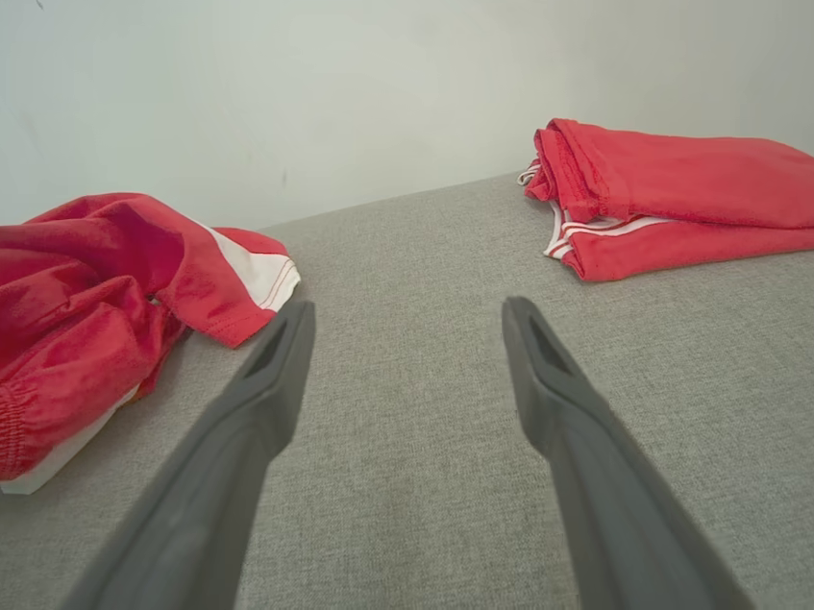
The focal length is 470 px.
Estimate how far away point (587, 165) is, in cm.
32.6
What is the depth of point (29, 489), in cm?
21.3
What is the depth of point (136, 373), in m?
0.230
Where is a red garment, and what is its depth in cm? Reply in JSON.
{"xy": [37, 328], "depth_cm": 22.0}
